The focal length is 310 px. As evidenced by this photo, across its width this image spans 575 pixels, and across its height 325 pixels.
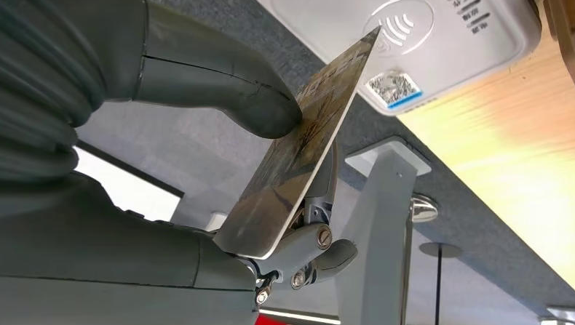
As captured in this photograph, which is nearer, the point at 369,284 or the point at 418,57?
the point at 418,57

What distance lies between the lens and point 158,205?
8.043ft

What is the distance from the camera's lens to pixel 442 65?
5.94 inches

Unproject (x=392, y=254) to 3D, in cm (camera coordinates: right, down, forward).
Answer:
(42.2, 36.8, 124.1)

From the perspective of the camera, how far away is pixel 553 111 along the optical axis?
190 millimetres

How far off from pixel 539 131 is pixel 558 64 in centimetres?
5.5

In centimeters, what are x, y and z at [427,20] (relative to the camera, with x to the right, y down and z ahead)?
(6.1, -6.1, 13.6)

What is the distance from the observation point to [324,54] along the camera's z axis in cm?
16.5

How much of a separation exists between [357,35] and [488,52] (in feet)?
0.194

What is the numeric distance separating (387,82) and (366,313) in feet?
3.593

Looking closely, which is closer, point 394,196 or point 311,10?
point 311,10

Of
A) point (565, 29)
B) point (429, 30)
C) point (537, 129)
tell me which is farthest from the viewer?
point (537, 129)

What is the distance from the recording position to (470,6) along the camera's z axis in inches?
4.98

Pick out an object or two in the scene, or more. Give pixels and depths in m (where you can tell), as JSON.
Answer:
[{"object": "worn brownish ID card", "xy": [303, 145]}, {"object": "white rounded card reader", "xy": [447, 43], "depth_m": 0.141}]

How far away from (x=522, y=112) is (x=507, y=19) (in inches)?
3.74

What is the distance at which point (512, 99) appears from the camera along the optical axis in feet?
0.626

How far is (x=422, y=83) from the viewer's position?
0.163 metres

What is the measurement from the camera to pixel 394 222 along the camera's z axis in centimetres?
129.9
